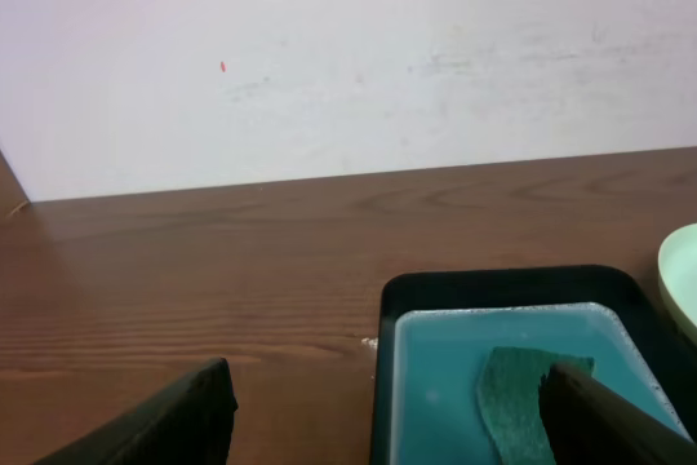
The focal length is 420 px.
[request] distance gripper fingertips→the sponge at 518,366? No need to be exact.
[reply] Estimated at 19 centimeters.
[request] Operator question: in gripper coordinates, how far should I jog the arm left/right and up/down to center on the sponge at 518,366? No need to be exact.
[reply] It's 8 centimeters to the right and 12 centimeters down in the gripper's frame.
